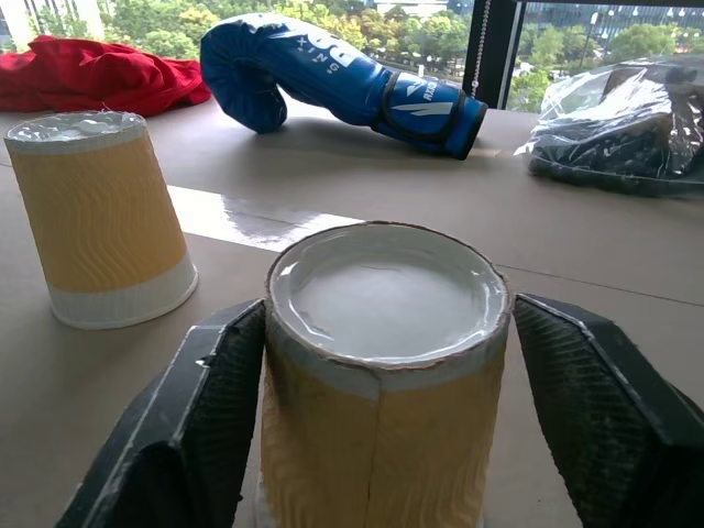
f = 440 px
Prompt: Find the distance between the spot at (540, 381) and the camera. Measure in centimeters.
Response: 8.9

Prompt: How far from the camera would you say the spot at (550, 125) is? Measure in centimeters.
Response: 40.5

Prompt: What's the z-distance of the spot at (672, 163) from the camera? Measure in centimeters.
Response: 32.8

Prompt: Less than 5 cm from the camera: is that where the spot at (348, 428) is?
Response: no

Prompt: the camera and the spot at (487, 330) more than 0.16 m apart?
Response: no

